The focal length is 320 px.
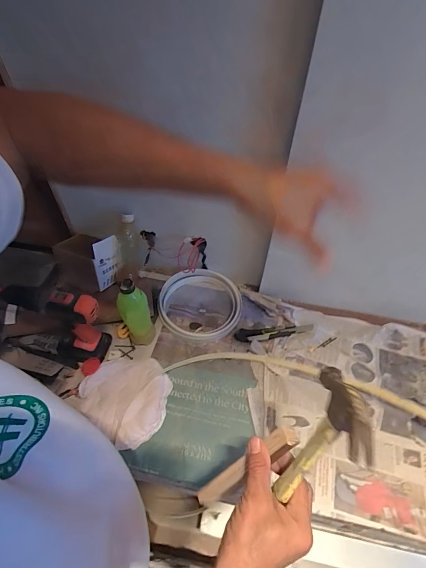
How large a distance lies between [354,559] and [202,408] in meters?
0.836

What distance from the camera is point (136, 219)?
823mm

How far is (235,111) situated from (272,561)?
73.9 cm

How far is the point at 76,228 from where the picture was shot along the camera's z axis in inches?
33.99

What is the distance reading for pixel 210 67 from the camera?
522mm

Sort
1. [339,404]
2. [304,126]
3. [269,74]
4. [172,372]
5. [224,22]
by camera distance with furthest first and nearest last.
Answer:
[172,372]
[269,74]
[304,126]
[224,22]
[339,404]

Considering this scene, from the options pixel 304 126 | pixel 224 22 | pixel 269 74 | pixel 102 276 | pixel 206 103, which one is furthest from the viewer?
pixel 102 276

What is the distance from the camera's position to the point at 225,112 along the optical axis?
2.216 feet

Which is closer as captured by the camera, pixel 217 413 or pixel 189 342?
pixel 217 413

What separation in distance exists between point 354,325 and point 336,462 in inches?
13.09

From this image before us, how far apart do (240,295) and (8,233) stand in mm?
612

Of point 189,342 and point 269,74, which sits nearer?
point 269,74

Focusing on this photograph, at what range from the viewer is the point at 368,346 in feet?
2.581

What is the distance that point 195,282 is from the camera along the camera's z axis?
35.64 inches

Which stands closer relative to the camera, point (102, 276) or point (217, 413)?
point (217, 413)

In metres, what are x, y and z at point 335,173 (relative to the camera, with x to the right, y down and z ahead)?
(0.234, -0.211, 0.601)

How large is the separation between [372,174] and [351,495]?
60.9 centimetres

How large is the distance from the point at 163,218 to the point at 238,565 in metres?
0.692

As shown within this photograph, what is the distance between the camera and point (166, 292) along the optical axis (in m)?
0.847

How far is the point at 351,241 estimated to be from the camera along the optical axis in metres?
0.712

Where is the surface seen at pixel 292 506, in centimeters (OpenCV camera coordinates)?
(8.6, 23.9, 33.8)

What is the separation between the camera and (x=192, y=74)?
0.541m

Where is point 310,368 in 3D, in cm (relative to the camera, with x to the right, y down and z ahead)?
(22.8, 19.7, 73.6)
